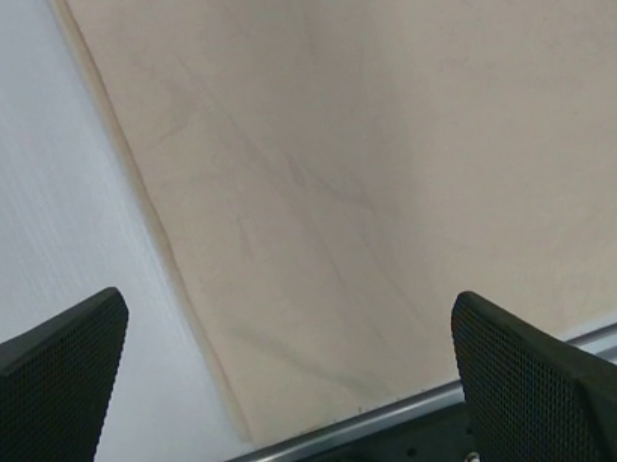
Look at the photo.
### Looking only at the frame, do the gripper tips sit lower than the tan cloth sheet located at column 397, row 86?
yes

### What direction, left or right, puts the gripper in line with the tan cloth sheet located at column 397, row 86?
right

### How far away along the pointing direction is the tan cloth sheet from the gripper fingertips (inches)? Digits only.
7.3

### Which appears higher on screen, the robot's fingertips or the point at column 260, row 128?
the point at column 260, row 128

